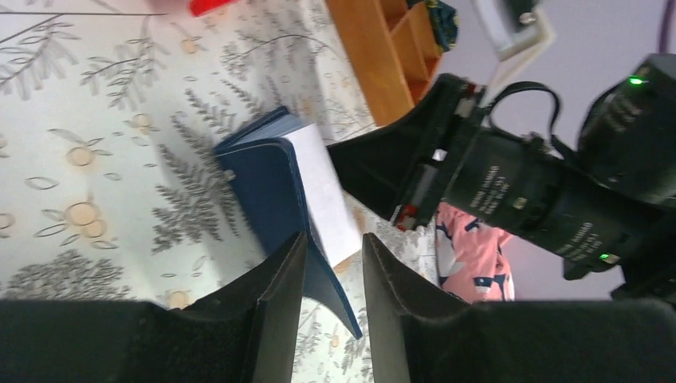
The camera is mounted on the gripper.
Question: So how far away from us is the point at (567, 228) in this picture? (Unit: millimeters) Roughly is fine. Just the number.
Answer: 197

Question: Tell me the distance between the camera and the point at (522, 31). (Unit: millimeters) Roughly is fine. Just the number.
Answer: 182

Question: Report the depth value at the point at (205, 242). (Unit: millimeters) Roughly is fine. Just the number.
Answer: 189

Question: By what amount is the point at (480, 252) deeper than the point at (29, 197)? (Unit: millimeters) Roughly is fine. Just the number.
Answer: 384

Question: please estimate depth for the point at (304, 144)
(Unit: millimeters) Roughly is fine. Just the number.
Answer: 216

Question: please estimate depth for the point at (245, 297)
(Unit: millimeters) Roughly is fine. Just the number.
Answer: 79

